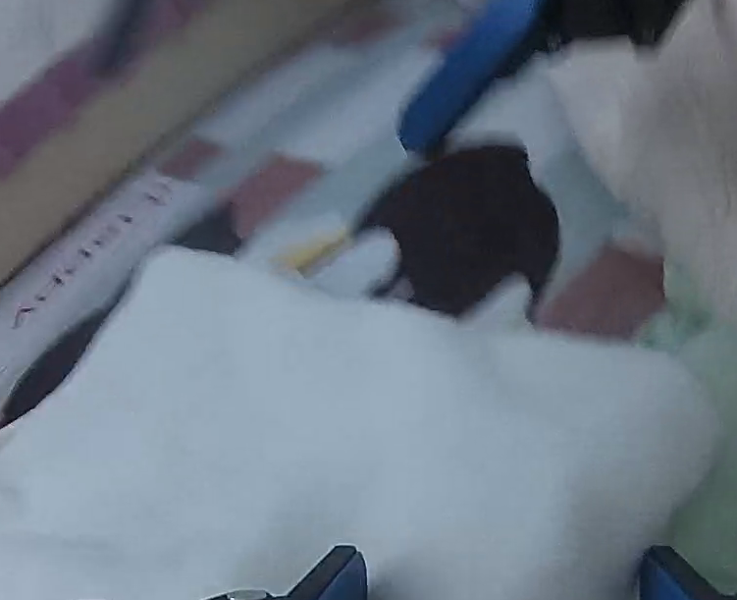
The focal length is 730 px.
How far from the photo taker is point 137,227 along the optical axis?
20.82 inches

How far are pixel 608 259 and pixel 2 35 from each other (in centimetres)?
49.4

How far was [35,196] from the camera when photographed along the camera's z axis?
0.570 meters

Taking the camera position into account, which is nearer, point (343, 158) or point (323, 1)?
point (343, 158)

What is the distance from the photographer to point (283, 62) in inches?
25.94

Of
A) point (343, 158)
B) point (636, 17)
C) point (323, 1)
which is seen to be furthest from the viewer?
point (323, 1)

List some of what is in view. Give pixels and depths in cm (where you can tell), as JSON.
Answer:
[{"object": "cartoon-print bed sheet", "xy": [456, 226], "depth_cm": 36.0}, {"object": "folded white garment", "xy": [340, 453]}]

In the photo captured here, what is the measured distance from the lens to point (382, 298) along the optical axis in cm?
34.3

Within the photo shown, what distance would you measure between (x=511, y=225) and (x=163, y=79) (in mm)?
397

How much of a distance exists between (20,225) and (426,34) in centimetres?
36.3

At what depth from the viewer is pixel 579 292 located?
29.3 centimetres

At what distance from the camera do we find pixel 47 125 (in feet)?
1.833

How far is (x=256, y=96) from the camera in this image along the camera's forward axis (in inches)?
24.36

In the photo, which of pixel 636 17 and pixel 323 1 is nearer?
pixel 636 17

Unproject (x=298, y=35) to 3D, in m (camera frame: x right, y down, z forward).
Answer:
(-0.073, -0.253, 0.676)

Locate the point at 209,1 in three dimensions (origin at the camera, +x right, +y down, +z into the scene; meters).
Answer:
(-0.148, -0.266, 0.609)

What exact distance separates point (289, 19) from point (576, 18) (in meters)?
0.546

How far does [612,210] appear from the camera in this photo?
32.1 centimetres
